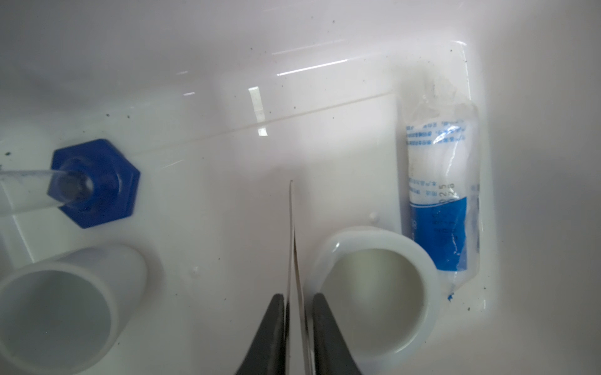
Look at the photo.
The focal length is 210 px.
Straight-line distance from the fingertips of the gripper to the thin metal tweezers at (294, 260): greater than 0.074 meters?
[1] No [2] Yes
Answer: [1] No
Along the image's horizontal axis, which side of the white plastic bin at (228, 155) do the jaws fall on?
[1] right [2] left
Answer: [1] right
Tell me whether the thin metal tweezers at (294, 260) needs to go down or up in the image to reach the white plastic bin at (228, 155).
[1] up [2] down
Answer: [1] up
